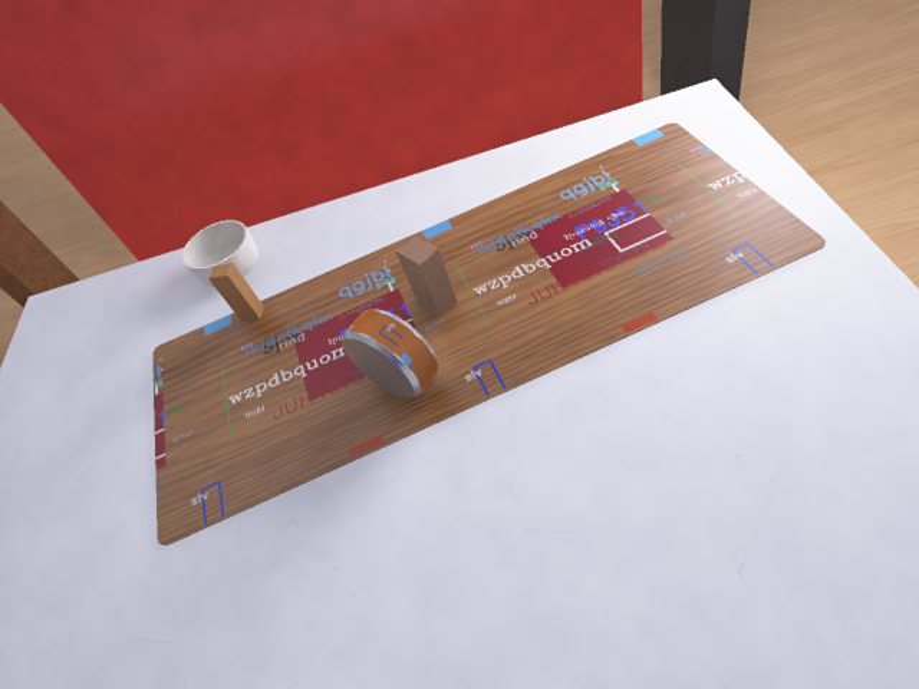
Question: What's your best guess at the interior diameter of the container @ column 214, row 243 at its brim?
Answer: Around 0.08 metres

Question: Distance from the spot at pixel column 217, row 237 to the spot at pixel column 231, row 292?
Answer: Around 0.16 metres

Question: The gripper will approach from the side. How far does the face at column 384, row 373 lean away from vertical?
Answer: Around 0 deg

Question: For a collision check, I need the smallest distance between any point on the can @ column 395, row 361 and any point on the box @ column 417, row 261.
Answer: Around 0.06 metres

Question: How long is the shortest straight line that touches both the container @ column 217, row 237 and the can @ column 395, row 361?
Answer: Around 0.24 metres

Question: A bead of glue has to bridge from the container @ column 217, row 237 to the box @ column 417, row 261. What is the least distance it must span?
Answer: Around 0.23 metres

